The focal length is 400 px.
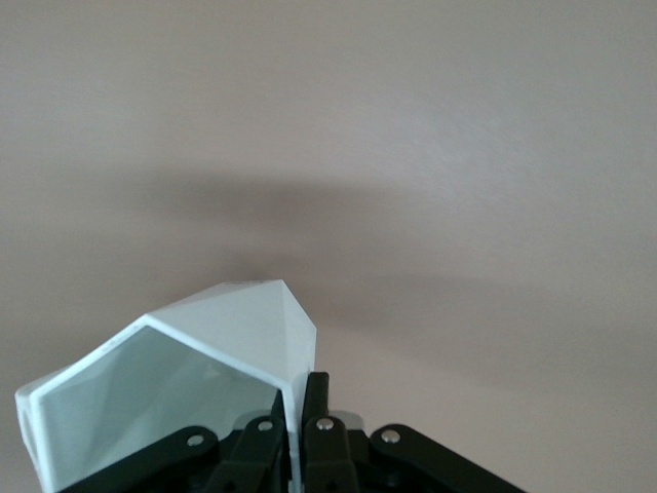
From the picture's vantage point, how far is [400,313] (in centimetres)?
30.4

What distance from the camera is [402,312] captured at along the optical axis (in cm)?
30.4

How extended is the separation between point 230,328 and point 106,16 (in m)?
0.261

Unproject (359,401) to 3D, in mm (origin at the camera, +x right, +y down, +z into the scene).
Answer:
(23, 124, 320)

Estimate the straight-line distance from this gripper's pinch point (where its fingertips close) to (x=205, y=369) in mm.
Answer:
79

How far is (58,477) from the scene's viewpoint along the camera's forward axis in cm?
13.4

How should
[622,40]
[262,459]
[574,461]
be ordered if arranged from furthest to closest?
[574,461] → [622,40] → [262,459]

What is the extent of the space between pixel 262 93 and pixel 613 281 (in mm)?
287

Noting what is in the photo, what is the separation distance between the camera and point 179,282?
316mm

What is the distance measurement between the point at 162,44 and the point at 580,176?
0.309 meters

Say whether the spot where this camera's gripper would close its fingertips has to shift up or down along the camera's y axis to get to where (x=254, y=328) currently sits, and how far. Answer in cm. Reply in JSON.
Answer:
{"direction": "up", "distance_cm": 2.6}

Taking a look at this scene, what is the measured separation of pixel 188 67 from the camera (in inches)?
11.13

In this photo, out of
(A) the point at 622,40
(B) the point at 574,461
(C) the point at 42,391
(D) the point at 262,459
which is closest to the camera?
(D) the point at 262,459

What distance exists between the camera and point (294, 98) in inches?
11.04

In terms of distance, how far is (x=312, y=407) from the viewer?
130 mm

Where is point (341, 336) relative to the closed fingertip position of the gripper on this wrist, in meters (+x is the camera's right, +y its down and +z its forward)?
(0.019, 0.009, 0.148)

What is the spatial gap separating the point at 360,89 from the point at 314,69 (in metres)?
0.035

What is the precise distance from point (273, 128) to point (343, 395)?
21.5cm

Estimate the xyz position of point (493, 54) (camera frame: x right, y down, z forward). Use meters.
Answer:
(0.108, -0.129, 0.263)

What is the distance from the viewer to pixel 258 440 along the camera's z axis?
0.110 metres

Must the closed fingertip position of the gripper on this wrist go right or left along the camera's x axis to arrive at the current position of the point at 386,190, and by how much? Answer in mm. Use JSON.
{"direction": "right", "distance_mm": 51}

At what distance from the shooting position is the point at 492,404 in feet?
1.020

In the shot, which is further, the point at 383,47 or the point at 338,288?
the point at 338,288

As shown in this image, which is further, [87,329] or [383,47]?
[87,329]

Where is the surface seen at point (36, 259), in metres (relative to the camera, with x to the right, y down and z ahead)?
(-0.242, 0.009, 0.322)

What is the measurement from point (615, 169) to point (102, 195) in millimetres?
376
